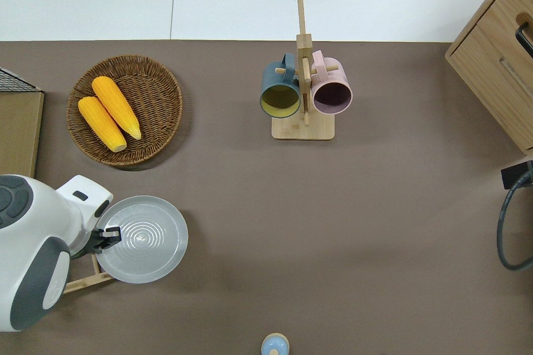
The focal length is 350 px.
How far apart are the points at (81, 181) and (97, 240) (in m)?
0.12
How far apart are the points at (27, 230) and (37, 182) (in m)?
0.06
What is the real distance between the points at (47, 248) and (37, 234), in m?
0.02
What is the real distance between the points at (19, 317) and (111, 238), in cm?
26.0
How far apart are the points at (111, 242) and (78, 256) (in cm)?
7.5
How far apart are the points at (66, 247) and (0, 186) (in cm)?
10.6
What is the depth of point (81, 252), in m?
0.56
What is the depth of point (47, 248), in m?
0.42
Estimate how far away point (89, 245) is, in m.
0.57
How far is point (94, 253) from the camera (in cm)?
69.2
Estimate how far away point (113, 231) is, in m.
0.64
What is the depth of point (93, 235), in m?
0.58
